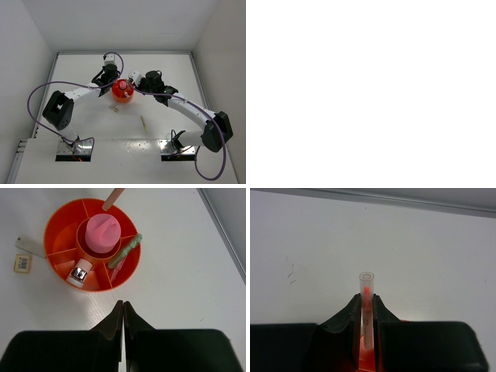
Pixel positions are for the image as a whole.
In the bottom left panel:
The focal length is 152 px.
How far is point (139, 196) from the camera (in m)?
0.379
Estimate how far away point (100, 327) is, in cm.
8.2
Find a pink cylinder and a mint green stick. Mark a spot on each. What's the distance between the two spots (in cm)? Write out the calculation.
Pink cylinder: pixel (102, 230), depth ≈ 17.6 cm
Mint green stick: pixel (125, 251), depth ≈ 25.6 cm
Offset across the image ≈ 2.8 cm
Depth offset = 25.6 − 17.6 = 8.0 cm
Total distance = √(offset across the image² + depth offset²) = √(2.8² + 8.0²) = 8.5 cm
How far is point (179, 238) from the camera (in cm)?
40.8
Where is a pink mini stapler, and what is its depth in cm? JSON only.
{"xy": [79, 273], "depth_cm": 22.9}
